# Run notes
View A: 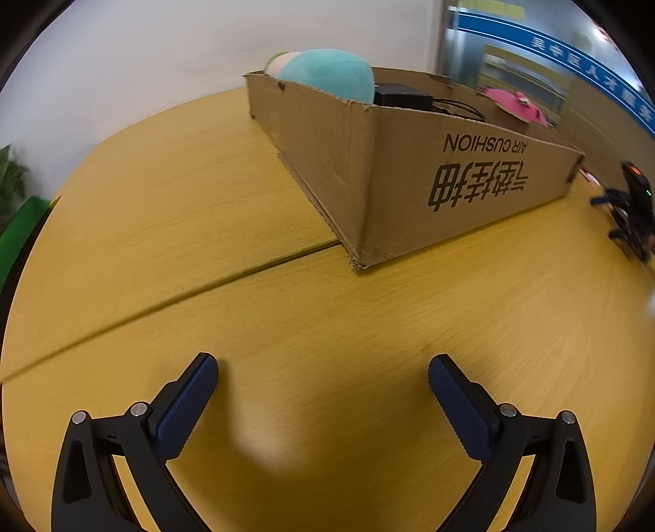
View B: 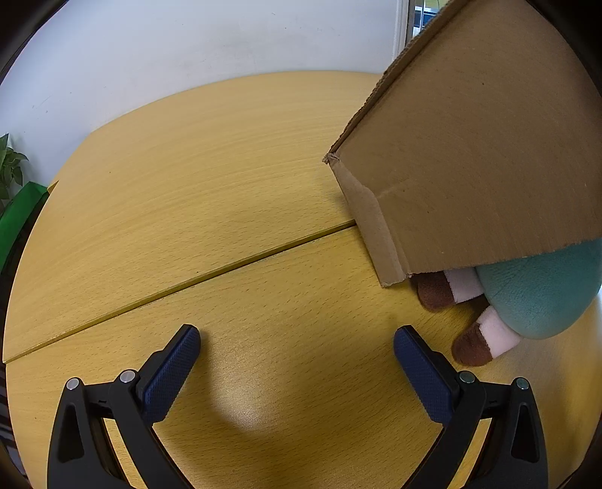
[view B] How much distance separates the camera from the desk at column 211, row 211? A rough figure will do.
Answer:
about 17 centimeters
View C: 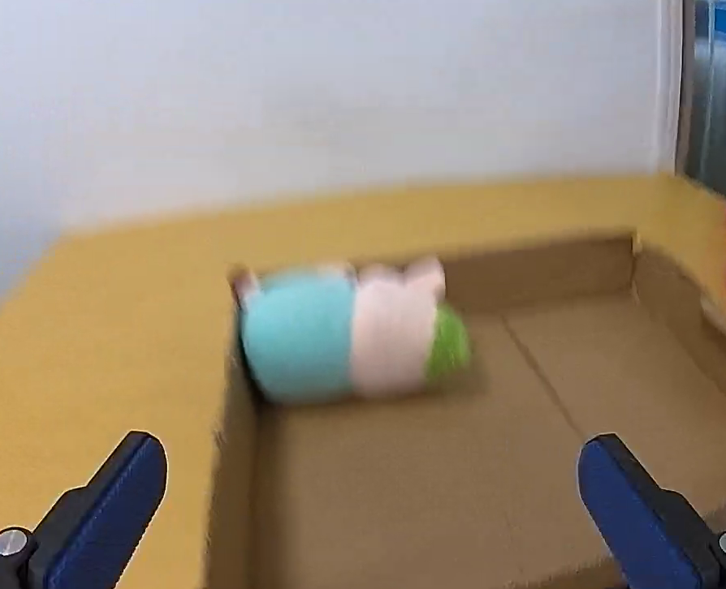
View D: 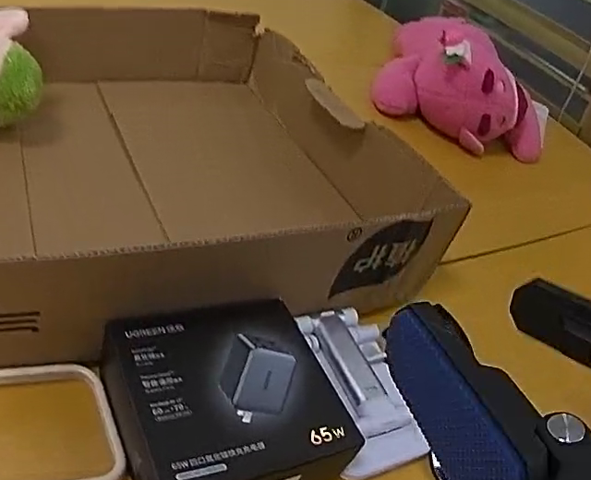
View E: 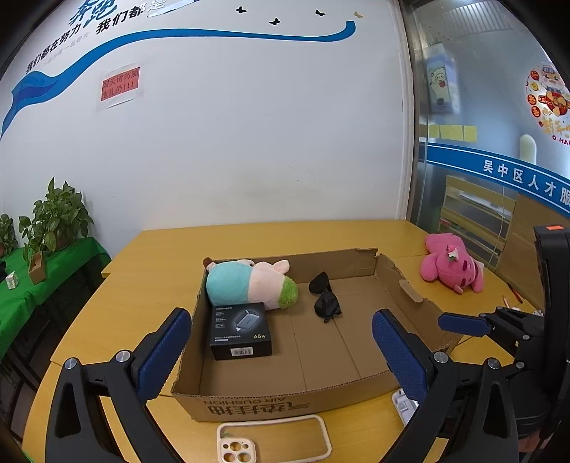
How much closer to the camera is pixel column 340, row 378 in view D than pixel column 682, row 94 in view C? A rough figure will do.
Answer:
58 centimeters
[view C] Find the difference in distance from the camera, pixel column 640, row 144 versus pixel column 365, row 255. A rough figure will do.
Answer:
about 28 centimeters
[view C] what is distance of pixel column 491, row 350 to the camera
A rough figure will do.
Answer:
about 46 centimeters
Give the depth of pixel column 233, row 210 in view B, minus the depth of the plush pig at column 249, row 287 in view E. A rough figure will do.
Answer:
-24 centimeters
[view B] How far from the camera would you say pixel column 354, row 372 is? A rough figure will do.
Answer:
about 10 centimeters
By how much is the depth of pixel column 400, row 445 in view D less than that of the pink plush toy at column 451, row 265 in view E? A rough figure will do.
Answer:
17 centimeters
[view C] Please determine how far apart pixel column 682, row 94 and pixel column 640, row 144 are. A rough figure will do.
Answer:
about 17 centimeters
